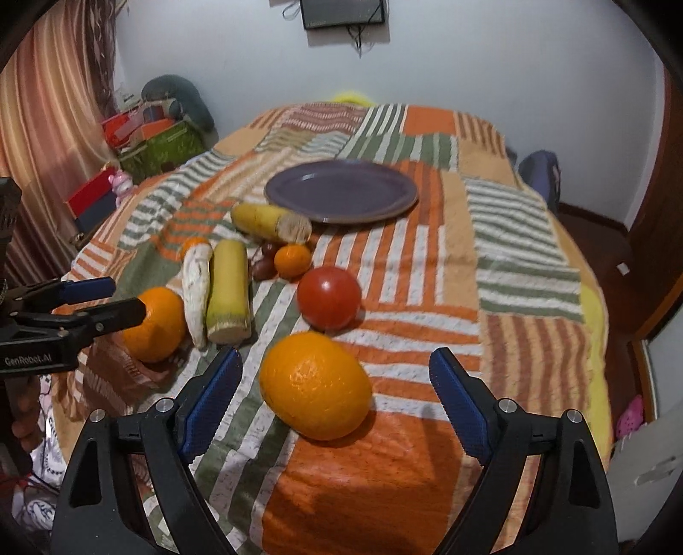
Input: Could you check if pixel (x=191, y=167) is closer to the camera than 57 cm?
Output: Yes.
Input: Which lies at a shorter distance from the camera: pixel (x=218, y=348) or pixel (x=223, y=384)?
Output: Pixel (x=223, y=384).
Input: how far away is pixel (x=380, y=360) from the camera in this shot
Report lengths in cm. No need to be exact.
Output: 18 cm.
Input: Depth estimate for pixel (x=302, y=374), please. Report lengths in cm. No need to be exact.
Output: 12 cm.
Input: Along the viewing direction, how far away is pixel (x=251, y=64), in cm? No need to be exact.
Output: 105 cm.
Input: Need depth of pixel (x=282, y=336) from the camera. Report lengths in cm. No need to be exact.
Output: 19 cm.
Input: Pixel (x=251, y=64) is how far from pixel (x=302, y=374), in cm? No need to be exact.
Output: 163 cm.
